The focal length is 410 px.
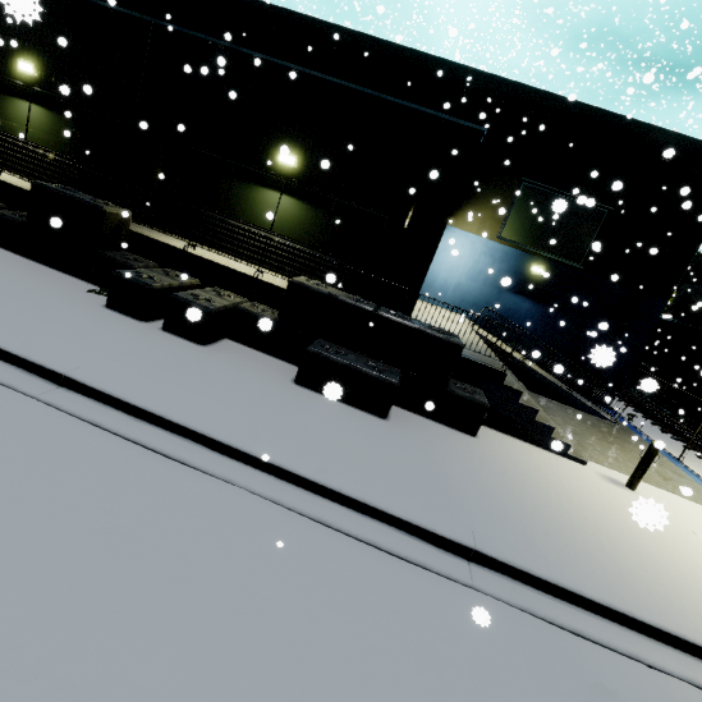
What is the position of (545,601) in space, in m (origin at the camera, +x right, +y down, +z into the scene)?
(2.36, 3.05, 5.08)

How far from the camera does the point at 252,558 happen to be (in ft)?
13.8

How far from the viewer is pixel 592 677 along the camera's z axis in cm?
438

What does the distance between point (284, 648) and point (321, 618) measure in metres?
0.48

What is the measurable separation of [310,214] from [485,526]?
874cm

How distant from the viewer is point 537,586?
5.23 m

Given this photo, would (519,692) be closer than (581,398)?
Yes

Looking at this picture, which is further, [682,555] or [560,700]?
[682,555]

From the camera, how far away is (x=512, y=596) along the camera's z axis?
4955 mm

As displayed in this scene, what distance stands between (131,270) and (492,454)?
854 cm

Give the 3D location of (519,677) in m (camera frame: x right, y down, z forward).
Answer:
(1.63, 3.16, 4.05)

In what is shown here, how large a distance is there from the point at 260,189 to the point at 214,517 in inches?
364

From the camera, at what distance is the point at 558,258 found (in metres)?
18.0

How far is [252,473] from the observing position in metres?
5.35

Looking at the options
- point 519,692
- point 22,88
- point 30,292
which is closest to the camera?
point 519,692

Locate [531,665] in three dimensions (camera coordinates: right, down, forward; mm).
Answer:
(1820, 3177, 4222)

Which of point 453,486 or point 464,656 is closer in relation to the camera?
point 464,656

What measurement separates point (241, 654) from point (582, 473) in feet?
27.4

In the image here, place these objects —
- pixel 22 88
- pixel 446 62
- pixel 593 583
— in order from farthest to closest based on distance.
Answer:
1. pixel 446 62
2. pixel 22 88
3. pixel 593 583

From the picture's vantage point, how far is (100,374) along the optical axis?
19.4ft

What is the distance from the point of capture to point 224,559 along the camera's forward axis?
4.08 metres

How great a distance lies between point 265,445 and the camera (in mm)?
5684

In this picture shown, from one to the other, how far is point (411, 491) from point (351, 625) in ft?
7.56
